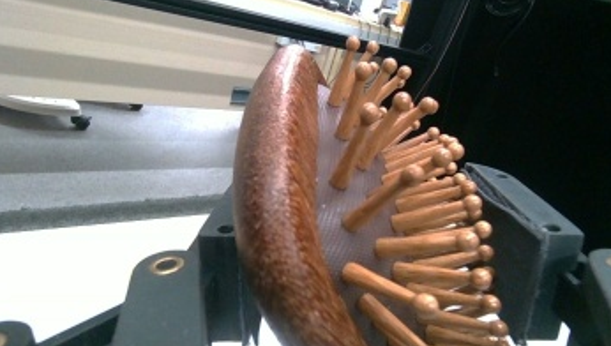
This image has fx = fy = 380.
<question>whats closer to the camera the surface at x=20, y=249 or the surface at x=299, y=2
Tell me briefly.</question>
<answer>The surface at x=20, y=249, I think.</answer>
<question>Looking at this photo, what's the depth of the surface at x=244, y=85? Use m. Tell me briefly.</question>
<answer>It's about 1.38 metres away.</answer>
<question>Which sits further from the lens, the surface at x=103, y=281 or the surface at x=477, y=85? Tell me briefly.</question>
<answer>That's the surface at x=477, y=85.</answer>
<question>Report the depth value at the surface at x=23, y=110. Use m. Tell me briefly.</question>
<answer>Looks like 1.53 metres.</answer>
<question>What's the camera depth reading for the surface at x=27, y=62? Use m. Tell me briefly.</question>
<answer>Its depth is about 1.05 metres.</answer>
